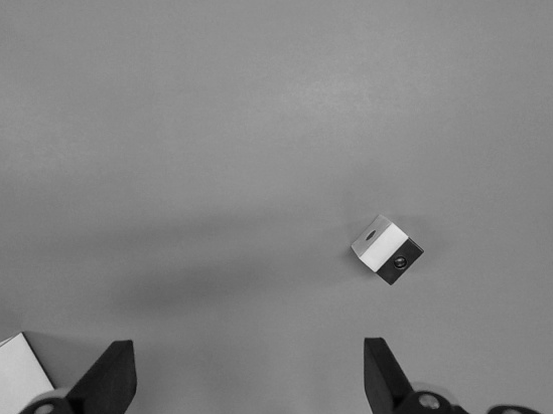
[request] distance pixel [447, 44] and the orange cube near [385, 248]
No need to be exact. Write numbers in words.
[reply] Thirty-three centimetres.
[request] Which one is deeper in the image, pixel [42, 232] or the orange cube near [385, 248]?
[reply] Pixel [42, 232].
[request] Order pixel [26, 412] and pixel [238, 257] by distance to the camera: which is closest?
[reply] Pixel [26, 412].
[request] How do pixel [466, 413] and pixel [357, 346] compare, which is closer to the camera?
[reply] Pixel [466, 413].
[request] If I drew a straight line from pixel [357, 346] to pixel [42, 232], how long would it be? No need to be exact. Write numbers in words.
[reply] Fifty-seven centimetres.
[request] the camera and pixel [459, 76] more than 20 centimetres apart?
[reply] Yes.
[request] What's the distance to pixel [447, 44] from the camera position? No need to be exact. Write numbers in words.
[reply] Fifty-nine centimetres.
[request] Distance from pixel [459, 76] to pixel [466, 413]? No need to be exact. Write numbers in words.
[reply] Sixty centimetres.
